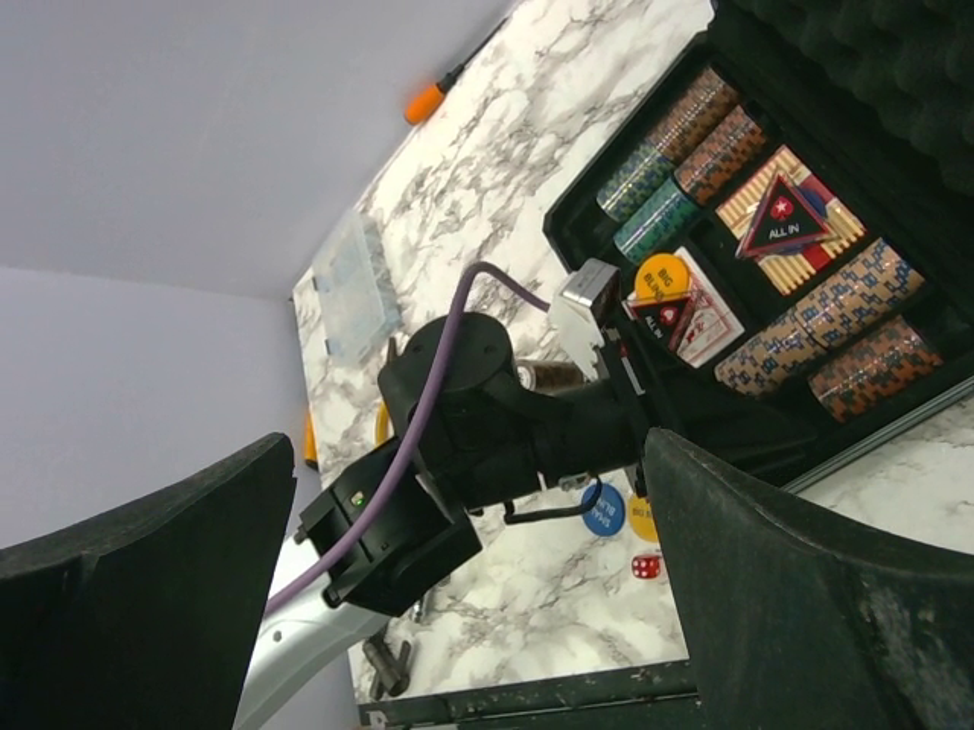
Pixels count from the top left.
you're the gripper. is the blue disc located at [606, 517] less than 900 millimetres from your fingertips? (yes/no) yes
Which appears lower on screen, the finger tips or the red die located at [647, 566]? the red die located at [647, 566]
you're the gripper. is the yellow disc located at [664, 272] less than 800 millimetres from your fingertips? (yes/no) yes
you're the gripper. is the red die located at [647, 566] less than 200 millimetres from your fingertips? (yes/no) no
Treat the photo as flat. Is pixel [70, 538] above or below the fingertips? below
